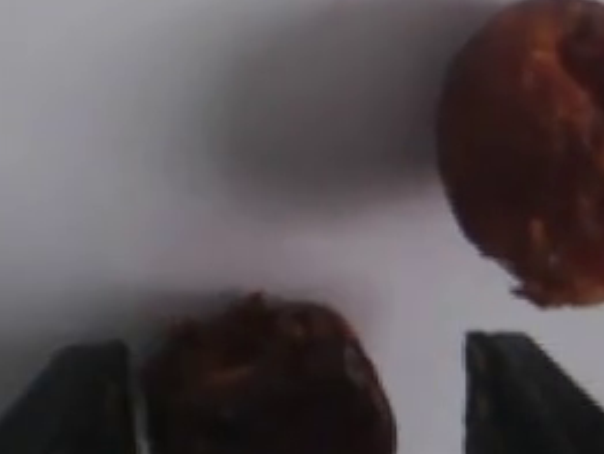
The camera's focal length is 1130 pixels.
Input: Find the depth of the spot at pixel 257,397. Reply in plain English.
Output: The camera sees the spot at pixel 257,397 at a depth of 115 mm.
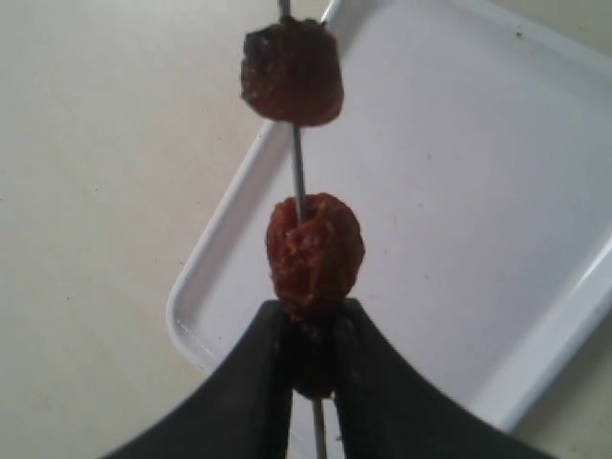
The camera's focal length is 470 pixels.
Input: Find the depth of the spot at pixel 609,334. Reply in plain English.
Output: The camera sees the spot at pixel 609,334 at a depth of 215 mm.
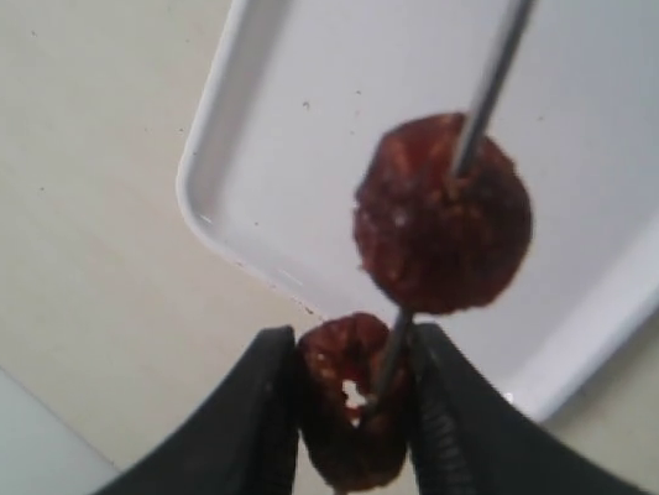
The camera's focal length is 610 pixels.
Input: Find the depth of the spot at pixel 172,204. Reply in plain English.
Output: The camera sees the spot at pixel 172,204 at a depth of 301 mm.
